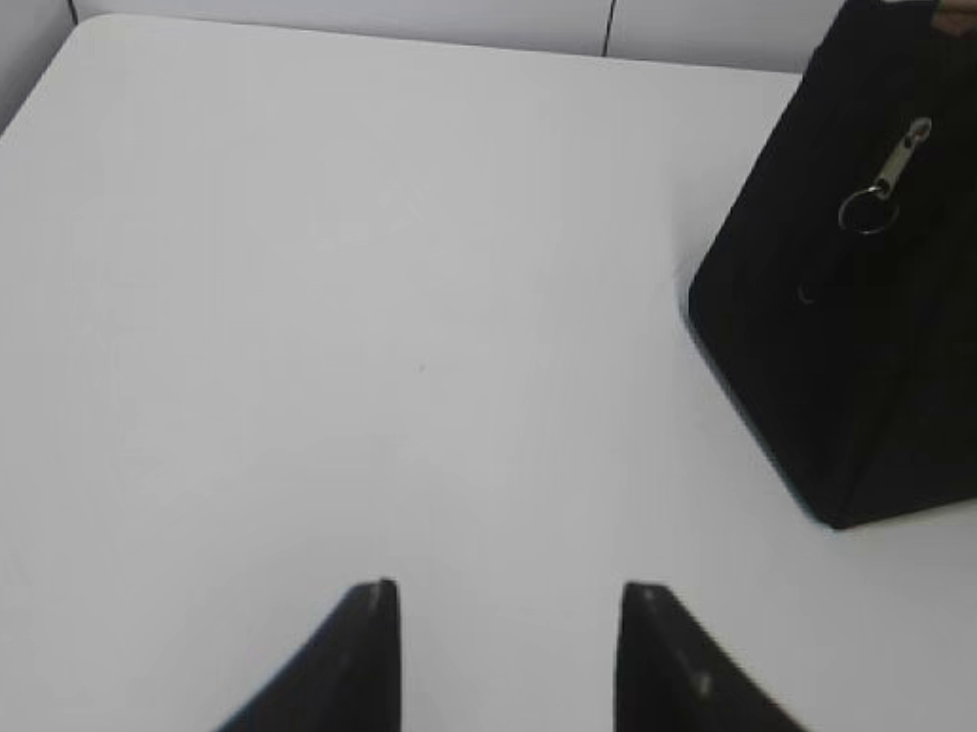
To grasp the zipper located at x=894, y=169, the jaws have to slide right.
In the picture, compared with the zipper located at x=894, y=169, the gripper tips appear lower.
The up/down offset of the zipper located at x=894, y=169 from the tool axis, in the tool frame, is 2.5 cm up.
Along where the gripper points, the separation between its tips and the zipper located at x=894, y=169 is 28.2 cm.
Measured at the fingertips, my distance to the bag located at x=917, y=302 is 30.6 cm.
